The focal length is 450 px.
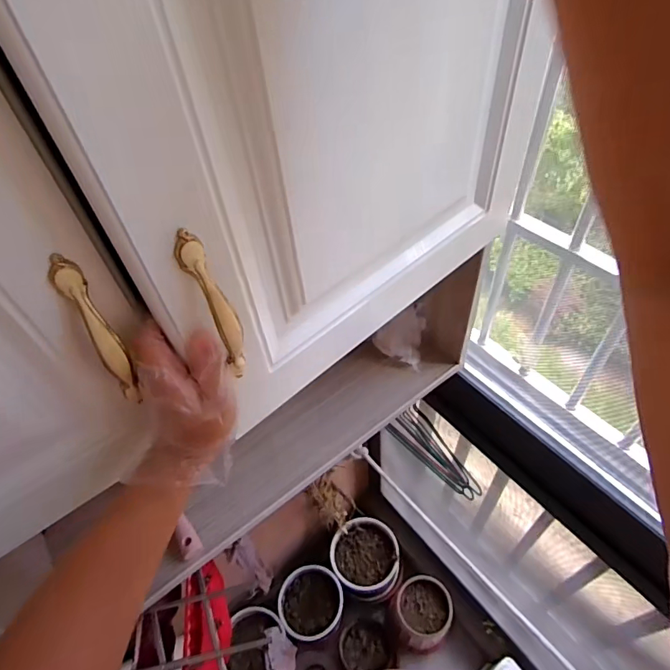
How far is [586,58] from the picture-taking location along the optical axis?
17.4 cm

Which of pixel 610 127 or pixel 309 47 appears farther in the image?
pixel 309 47

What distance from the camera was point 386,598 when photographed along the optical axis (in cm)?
170.9

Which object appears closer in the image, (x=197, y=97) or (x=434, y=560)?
(x=197, y=97)

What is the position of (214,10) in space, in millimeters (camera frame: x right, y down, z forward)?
(-56, -151, 211)

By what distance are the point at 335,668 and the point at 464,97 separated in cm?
184.5

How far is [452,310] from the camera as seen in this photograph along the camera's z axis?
0.720 metres

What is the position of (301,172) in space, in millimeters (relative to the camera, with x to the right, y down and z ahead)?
(-22, -106, 293)

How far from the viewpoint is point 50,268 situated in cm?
24.8

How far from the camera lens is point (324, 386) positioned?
80.3 cm

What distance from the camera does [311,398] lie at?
783mm

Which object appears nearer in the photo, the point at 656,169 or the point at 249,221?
the point at 656,169

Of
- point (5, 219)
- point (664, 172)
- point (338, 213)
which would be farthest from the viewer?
point (338, 213)

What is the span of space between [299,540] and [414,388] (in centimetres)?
106.1

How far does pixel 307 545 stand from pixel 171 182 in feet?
5.283

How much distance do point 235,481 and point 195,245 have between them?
54.7 centimetres

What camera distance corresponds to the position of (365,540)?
1689mm

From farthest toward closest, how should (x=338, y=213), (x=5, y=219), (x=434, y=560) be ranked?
1. (x=434, y=560)
2. (x=338, y=213)
3. (x=5, y=219)

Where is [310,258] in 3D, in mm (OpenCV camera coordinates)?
(-18, -58, 338)

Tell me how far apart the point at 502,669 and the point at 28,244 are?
1668mm

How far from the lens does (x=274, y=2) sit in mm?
222

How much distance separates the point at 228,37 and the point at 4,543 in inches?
15.44

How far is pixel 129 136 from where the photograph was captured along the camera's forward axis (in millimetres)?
207
